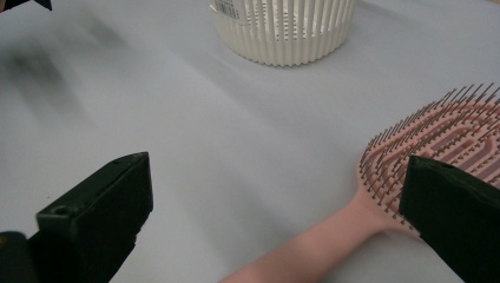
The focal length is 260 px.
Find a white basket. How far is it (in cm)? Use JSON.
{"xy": [282, 30], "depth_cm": 21.0}
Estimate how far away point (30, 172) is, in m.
0.218
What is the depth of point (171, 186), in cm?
19.2
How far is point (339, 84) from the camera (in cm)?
22.5
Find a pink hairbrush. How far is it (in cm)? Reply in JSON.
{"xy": [377, 173], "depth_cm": 16.4}
